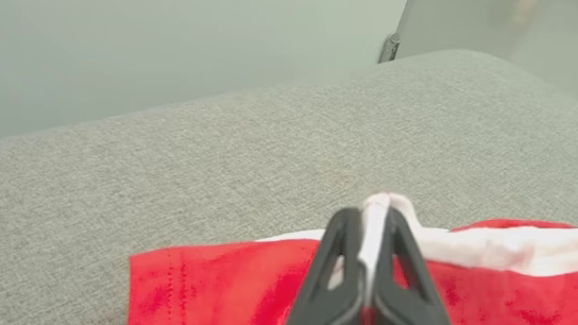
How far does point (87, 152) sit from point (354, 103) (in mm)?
195

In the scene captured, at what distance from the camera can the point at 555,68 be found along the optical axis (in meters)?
1.62

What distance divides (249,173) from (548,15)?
2.16 metres

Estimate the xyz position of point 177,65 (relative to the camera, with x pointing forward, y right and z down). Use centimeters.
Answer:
(66.5, -13.4, -11.9)

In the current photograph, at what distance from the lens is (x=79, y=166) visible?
10.72 inches

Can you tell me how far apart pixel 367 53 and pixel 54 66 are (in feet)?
1.61

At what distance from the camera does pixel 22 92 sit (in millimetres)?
565

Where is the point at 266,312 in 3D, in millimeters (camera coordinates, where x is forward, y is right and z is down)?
(179, -8, 52)

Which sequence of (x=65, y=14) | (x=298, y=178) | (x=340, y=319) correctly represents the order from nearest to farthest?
(x=340, y=319)
(x=298, y=178)
(x=65, y=14)

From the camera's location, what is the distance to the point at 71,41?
564 mm

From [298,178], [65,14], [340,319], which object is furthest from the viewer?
[65,14]

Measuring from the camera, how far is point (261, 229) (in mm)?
250

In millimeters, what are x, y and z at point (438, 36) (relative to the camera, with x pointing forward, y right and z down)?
(1655, 481, -406)

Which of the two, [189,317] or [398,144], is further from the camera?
[398,144]

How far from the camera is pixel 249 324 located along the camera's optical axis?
0.17 metres

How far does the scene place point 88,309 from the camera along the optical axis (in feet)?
0.64

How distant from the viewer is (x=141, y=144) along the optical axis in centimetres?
29.8

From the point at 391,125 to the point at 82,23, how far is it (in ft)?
1.17

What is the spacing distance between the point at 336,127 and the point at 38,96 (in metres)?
0.37

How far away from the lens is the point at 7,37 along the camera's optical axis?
523 millimetres

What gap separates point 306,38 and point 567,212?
51.9 centimetres

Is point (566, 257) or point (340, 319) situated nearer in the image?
point (340, 319)

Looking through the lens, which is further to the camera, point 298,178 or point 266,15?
point 266,15
